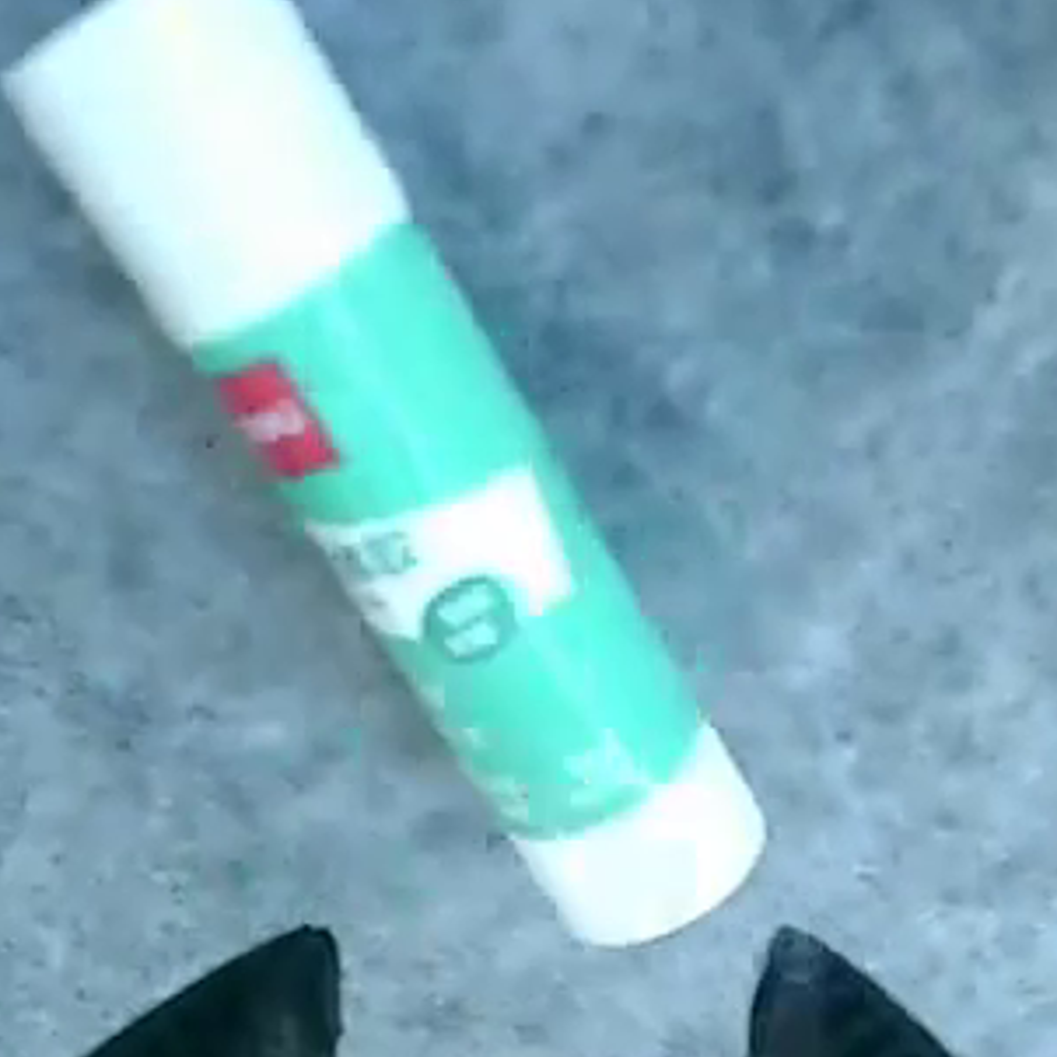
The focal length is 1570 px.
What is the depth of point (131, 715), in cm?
15.8
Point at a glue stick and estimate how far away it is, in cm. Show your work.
Pixel: (383, 449)
Edge pixels: (302, 521), (514, 385)
Size in pixels = sqrt((514 - 302)^2 + (521 - 385)^2) = 252 px
Actual size: about 1.9 cm
Distance = focal length * actual size / size in pixels = 1570 * 1.9 / 252 = 11.8 cm
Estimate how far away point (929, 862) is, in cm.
15.7
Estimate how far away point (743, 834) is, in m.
0.139
